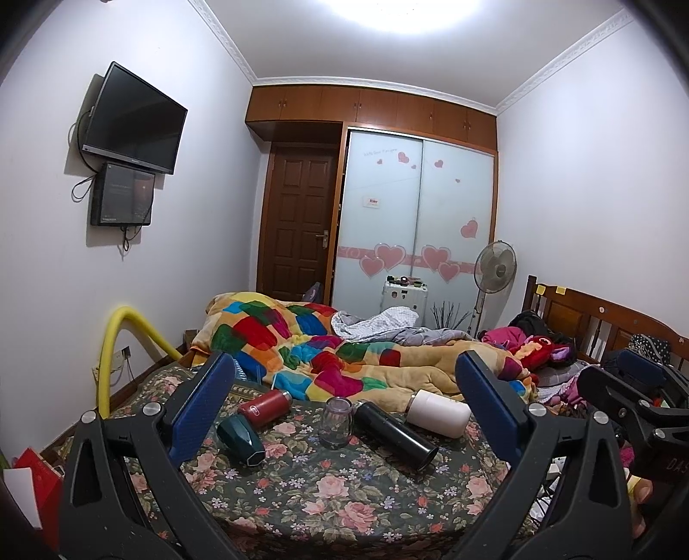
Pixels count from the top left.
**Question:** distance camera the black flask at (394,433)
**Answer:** Looks like 44.6 centimeters.

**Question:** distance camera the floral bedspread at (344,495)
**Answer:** Looks like 34.0 centimeters.

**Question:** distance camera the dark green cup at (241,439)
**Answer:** Looks like 38.3 centimeters.

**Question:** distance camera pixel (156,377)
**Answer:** Looks like 64.0 centimeters.

